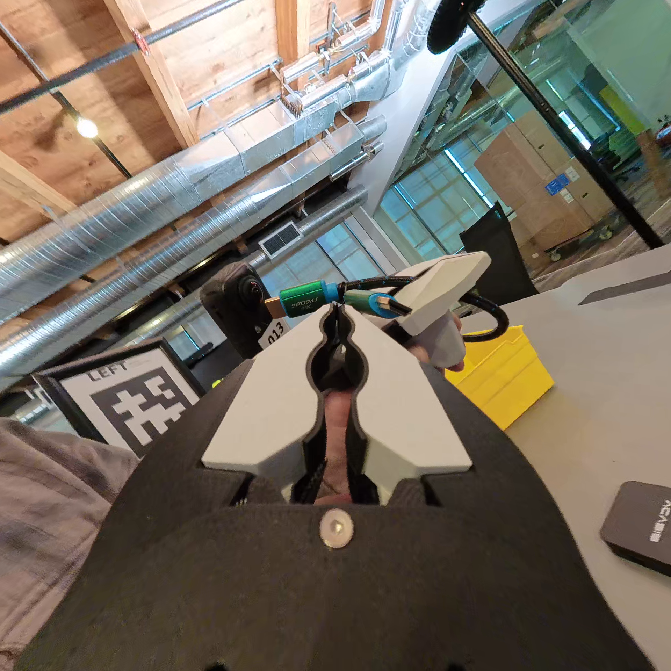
Taking depth into account, the yellow bin at pixel (508,377) and point (221,101) are 357.5 cm apart.
By my estimate, the marker sign at pixel (138,399) is 57.5 cm from the camera.
The distance from the camera to the yellow bin at pixel (508,377) comes out to 40.5 cm.
